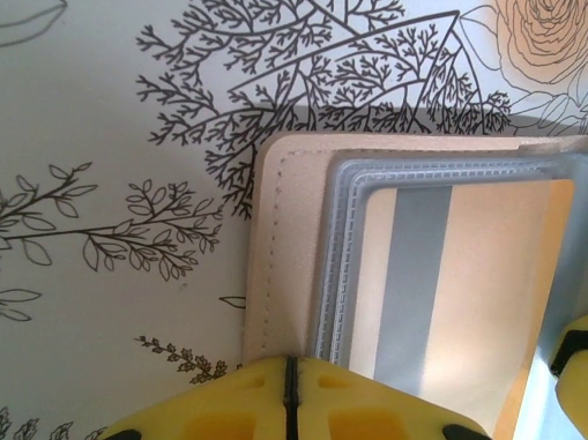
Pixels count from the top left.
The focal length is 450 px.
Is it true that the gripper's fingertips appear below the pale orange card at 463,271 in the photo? Yes.
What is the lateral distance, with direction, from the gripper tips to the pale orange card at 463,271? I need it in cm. 4.0cm right, more or less.
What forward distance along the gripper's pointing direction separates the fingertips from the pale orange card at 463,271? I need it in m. Approximately 0.018m.
